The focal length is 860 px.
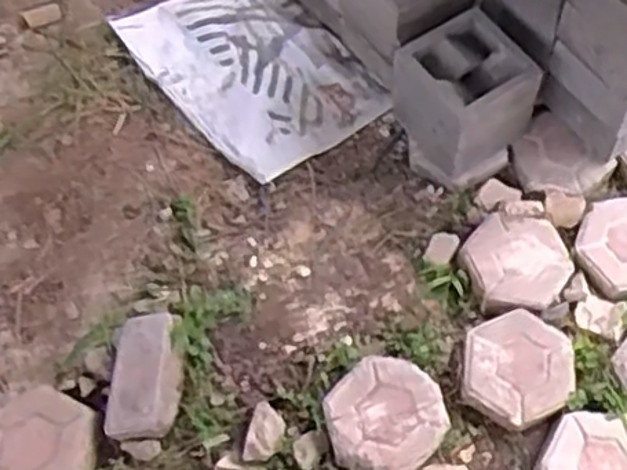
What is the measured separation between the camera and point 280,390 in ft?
4.997

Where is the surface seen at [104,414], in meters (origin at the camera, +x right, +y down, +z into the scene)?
(-0.343, 0.307, 1.569)

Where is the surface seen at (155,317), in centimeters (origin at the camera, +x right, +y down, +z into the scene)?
(-26.2, 14.5, 158.5)

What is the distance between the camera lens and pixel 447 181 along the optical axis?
1690 mm

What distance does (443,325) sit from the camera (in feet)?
5.148

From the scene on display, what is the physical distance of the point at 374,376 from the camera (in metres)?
1.470

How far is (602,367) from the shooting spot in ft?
4.863

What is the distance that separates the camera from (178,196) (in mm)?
1736

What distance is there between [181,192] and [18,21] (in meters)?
0.505

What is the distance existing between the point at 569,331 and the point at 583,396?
0.454 ft

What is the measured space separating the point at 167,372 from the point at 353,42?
0.779 meters

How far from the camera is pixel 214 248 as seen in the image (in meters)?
1.680

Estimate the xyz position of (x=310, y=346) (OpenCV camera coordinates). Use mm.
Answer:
(4, 198, 1552)

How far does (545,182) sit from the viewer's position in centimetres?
165.3

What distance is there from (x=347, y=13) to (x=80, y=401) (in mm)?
890

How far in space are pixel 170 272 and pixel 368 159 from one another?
1.455 feet

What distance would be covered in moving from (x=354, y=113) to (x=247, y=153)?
0.235m

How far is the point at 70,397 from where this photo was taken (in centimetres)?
160.5
